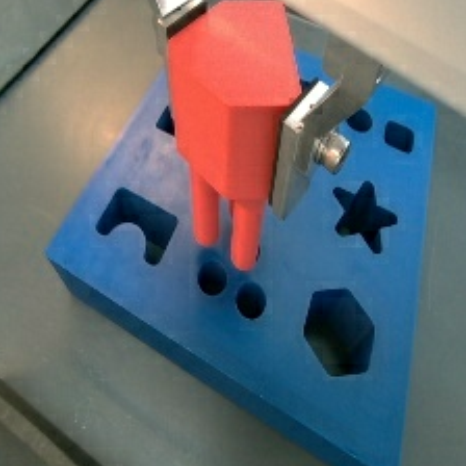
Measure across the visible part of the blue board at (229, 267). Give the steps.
True span ≈ 23.9 cm
Edges: (48, 249), (417, 287)
Apparent span = √((417 − 48)² + (287 − 249)²) = 371 px
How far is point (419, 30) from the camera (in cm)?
6.7
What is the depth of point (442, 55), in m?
0.066
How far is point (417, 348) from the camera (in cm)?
23.9
